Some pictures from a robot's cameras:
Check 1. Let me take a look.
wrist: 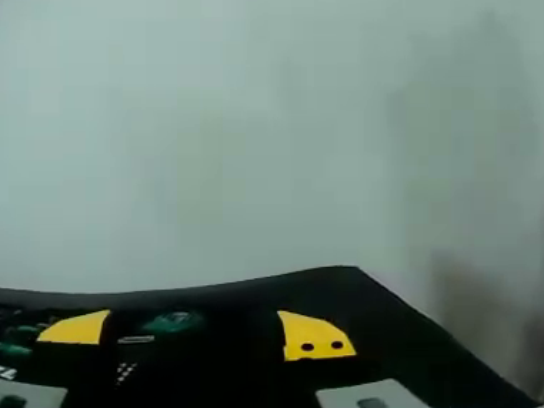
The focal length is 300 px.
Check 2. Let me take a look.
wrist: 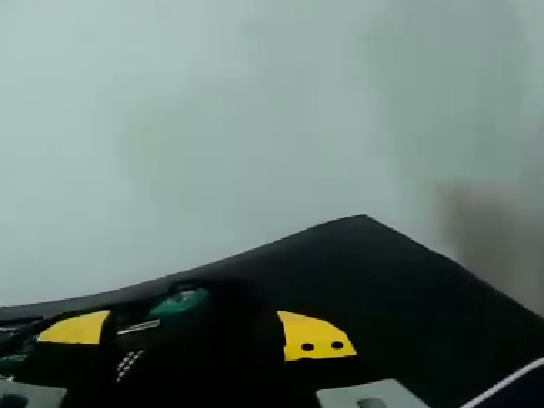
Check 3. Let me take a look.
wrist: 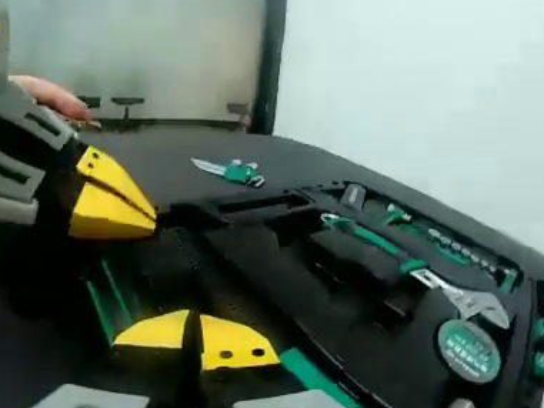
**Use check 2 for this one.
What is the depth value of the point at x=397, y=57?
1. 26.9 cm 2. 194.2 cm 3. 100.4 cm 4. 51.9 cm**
4

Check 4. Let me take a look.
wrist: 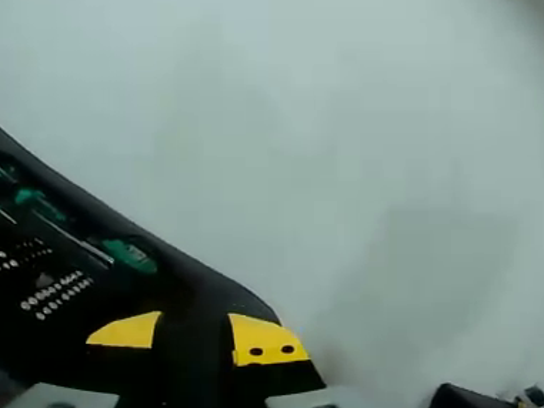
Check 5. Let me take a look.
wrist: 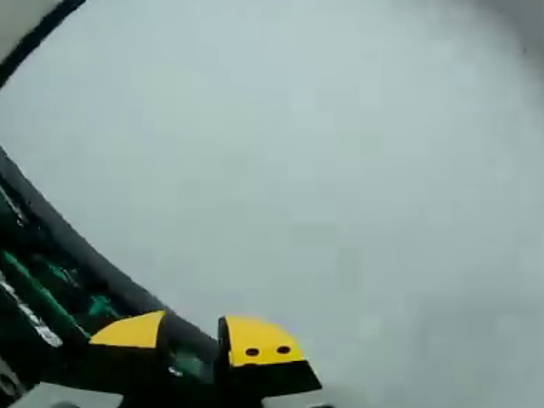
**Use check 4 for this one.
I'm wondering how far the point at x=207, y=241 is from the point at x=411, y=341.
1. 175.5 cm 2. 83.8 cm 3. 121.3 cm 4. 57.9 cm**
4

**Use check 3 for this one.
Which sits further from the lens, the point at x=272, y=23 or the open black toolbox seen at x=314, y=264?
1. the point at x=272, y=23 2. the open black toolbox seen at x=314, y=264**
1

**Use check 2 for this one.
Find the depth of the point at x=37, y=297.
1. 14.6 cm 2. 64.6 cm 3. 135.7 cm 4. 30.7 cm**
2

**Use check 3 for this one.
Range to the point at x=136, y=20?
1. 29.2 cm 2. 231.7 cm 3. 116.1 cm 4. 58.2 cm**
4

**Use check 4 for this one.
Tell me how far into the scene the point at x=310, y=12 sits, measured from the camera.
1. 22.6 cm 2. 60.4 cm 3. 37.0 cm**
2

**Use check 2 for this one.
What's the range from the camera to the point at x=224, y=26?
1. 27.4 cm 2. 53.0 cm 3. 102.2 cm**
2

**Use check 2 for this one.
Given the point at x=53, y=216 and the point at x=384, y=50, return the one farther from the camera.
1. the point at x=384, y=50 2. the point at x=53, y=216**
2

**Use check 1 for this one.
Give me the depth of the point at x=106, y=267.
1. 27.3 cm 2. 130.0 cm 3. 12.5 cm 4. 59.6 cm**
4

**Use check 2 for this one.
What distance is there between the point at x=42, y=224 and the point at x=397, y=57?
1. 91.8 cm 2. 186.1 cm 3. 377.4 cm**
1

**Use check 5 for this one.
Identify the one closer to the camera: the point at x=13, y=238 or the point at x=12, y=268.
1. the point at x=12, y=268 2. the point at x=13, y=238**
1

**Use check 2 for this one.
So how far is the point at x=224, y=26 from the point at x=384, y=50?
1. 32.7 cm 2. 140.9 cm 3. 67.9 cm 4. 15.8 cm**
1

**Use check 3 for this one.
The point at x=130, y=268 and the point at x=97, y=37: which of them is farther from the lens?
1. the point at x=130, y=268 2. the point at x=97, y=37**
2

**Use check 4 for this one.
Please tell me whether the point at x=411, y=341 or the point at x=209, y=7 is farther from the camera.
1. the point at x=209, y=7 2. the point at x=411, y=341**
2

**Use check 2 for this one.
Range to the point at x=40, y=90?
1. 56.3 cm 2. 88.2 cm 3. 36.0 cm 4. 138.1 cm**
1

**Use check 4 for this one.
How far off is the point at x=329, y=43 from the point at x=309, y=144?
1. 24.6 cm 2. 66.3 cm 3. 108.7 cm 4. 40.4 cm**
1

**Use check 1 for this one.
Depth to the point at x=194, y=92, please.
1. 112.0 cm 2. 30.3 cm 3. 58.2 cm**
3

